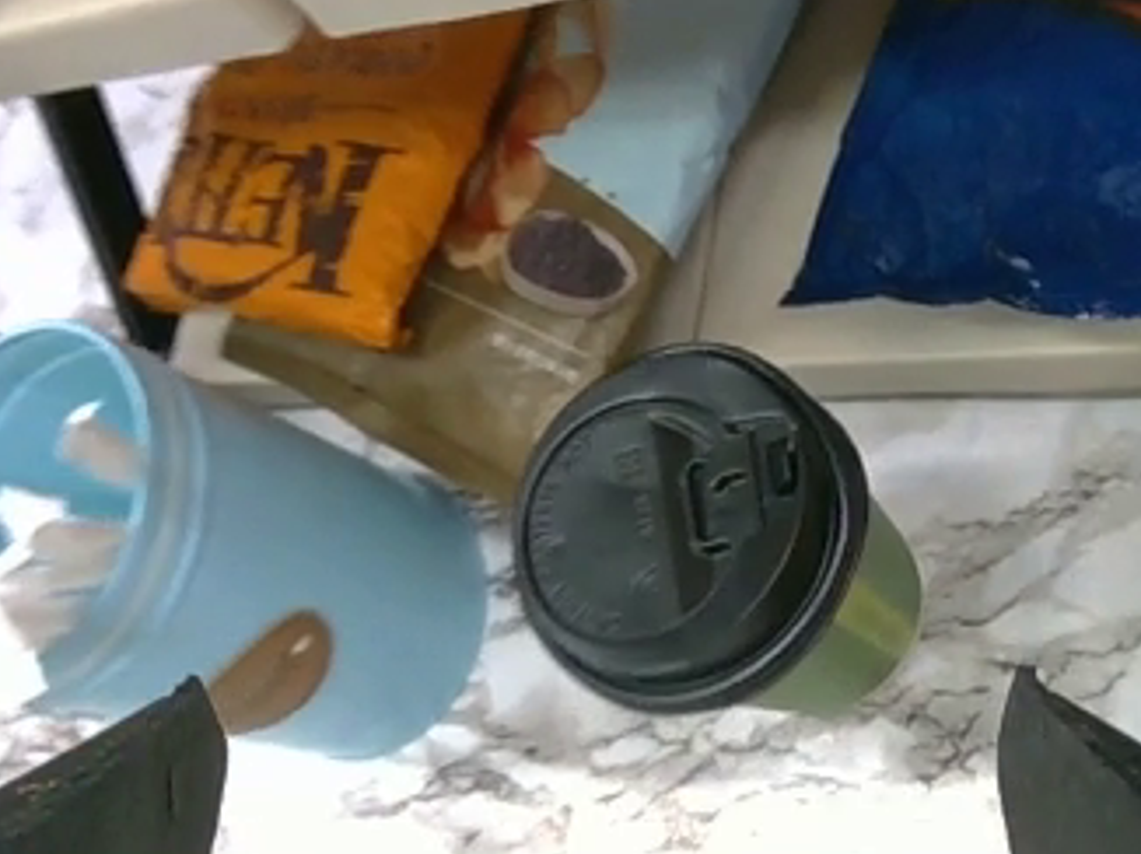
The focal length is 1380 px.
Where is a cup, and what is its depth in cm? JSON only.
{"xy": [288, 575], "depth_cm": 39.3}
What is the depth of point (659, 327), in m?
0.427
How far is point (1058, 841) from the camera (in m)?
0.129
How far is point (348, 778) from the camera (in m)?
0.491
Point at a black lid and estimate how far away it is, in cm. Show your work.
Pixel: (694, 505)
Edges: (557, 658), (814, 401)
Apparent size = √((814 − 557)² + (658 − 401)²) = 363 px
True size ≈ 8.5 cm
Distance from the camera = focal length × true size / apparent size = 1380 × 8.5 / 363 = 32.3 cm
